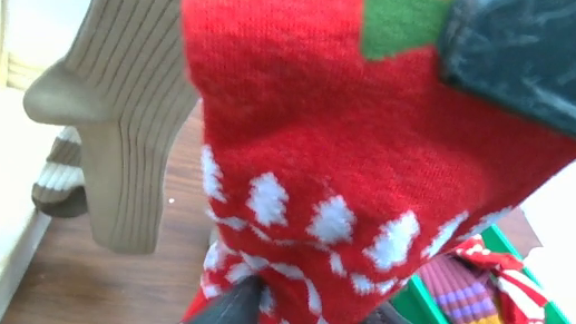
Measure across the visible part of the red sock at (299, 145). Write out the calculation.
Real size ≈ 6.4 cm
Edge pixels: (184, 27), (418, 267)
Size in pixels = √((418 - 184)² + (267 - 27)²) = 335 px
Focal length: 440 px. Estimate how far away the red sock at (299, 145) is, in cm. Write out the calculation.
Depth = focal length × real size / size in pixels = 440 × 6.4 / 335 = 8.4 cm
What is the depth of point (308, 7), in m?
0.070
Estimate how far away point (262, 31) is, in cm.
7.0
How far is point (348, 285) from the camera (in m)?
0.100
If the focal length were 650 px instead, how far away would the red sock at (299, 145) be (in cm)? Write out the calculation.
Depth = focal length × real size / size in pixels = 650 × 6.4 / 335 = 12.4 cm
